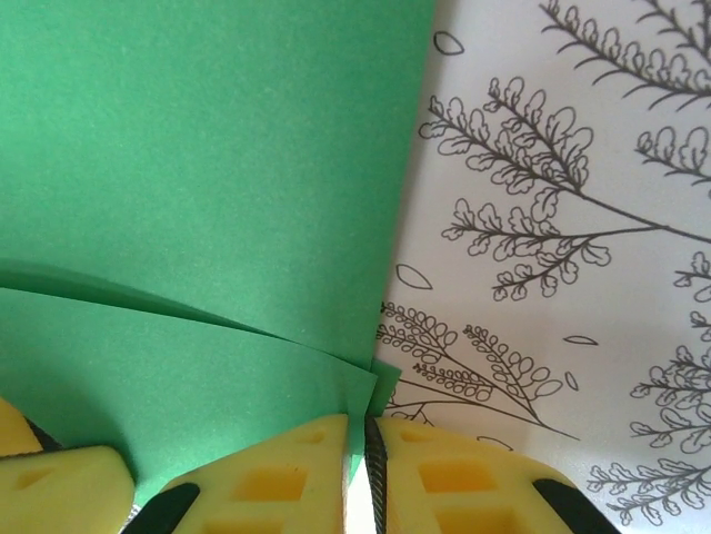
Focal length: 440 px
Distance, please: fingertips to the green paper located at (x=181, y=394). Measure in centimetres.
4.0 centimeters.
